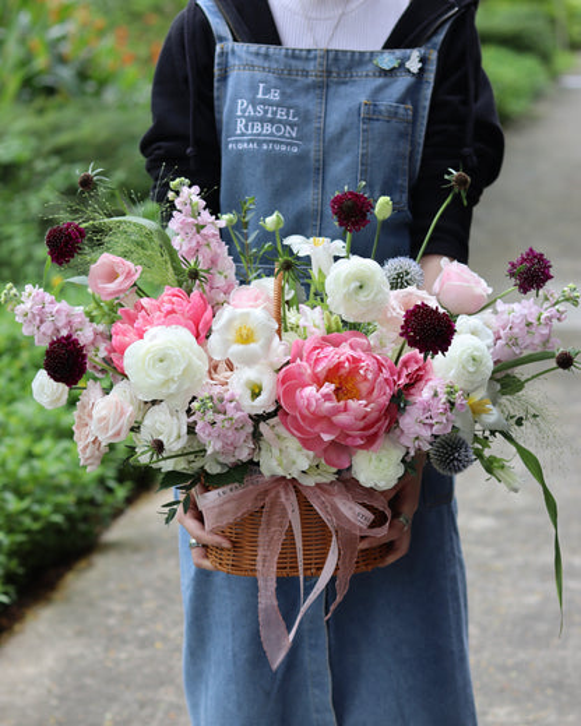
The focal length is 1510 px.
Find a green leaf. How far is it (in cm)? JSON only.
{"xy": [549, 508], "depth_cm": 169.3}
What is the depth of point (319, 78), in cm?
192.1
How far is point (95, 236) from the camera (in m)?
1.751
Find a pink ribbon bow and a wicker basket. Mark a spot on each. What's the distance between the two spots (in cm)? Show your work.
Pink ribbon bow: pixel (274, 532), depth ≈ 168.5 cm
Wicker basket: pixel (288, 549), depth ≈ 170.6 cm
Difference in the image plane ≈ 2.6 cm
Depth difference = 170.6 − 168.5 = 2.1 cm
Straight-line distance = √(difference in the image plane² + depth difference²) = √(2.6² + 2.1²) = 3.3 cm
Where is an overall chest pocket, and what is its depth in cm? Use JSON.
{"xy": [386, 150], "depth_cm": 190.7}
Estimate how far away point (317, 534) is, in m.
1.696
